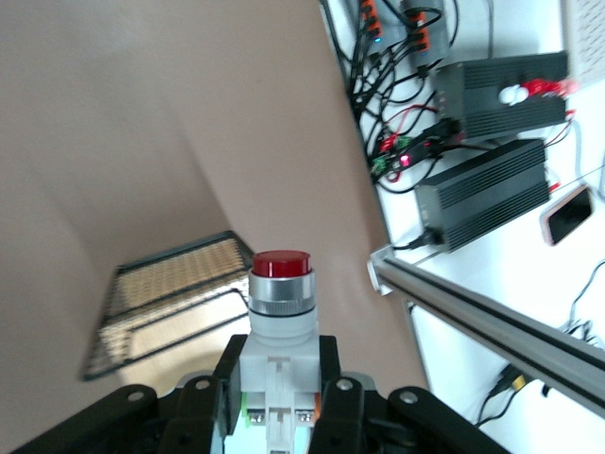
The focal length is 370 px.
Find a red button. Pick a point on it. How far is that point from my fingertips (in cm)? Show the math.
Where the fingertips would meet: pixel (282, 369), depth ≈ 16.4 cm
Red button: pixel (271, 264), depth ≈ 14.0 cm
Ahead = object depth − fingertip depth = 14.0 − 16.4 = -2.4 cm
Right of the fingertips ≈ -0.3 cm
Down from the fingertips ≈ -5.0 cm
Total distance = √(ahead² + right² + down²) = √((-2.4)² + (-0.3)² + (-5.0)²) = 5.6 cm
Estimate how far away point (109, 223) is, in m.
0.454
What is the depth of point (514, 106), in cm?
58.2
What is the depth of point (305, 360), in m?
0.134
